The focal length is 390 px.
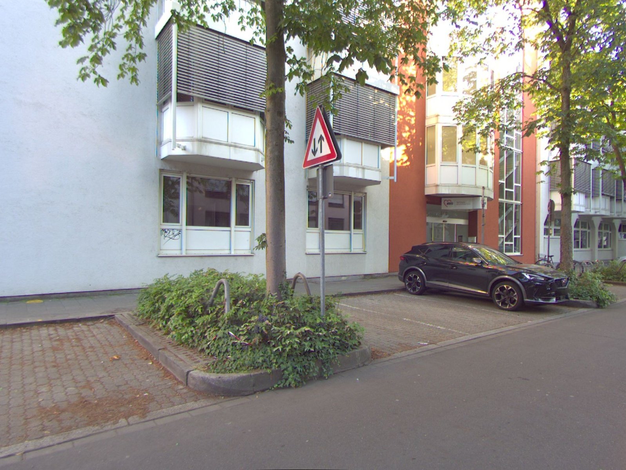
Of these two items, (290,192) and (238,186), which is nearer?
(290,192)

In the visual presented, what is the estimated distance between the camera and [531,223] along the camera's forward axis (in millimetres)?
23415

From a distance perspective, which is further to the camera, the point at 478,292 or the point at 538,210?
the point at 538,210

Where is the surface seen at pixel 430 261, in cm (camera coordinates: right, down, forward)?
(326, 70, 1080)

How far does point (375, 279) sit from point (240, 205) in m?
5.40

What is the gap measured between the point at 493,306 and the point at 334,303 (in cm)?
390

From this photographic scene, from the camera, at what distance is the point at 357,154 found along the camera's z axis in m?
12.4

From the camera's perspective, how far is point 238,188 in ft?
45.5

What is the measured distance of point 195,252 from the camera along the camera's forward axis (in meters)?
10.3

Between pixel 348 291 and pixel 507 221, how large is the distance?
51.8ft

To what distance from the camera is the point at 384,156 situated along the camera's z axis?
1493 centimetres

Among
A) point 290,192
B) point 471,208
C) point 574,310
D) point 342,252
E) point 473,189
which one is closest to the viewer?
point 574,310

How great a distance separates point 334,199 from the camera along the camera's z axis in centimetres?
1680

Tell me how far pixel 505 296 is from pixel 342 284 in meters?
4.34

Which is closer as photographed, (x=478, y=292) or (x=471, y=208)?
(x=478, y=292)

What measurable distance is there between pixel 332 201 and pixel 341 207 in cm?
73

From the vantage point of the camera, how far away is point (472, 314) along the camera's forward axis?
325 inches

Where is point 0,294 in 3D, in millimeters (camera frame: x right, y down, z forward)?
(-6399, 1165, 7731)

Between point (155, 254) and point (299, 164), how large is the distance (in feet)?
19.3

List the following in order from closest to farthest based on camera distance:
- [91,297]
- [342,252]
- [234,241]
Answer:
[91,297]
[234,241]
[342,252]

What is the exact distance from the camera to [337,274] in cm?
1346

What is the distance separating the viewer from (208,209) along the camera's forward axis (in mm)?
13908

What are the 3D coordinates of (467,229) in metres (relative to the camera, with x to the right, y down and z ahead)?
(7.85, -0.26, 19.75)
